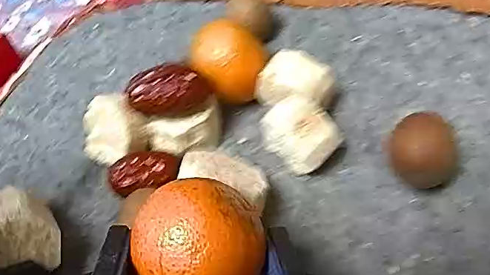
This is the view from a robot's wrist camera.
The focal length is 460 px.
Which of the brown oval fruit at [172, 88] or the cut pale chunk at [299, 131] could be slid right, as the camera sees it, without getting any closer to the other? the cut pale chunk
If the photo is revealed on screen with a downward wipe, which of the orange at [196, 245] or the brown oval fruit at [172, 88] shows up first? the brown oval fruit
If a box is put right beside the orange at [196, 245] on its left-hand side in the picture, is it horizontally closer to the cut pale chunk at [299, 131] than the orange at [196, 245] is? no
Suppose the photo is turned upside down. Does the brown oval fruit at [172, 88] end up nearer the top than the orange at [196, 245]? no
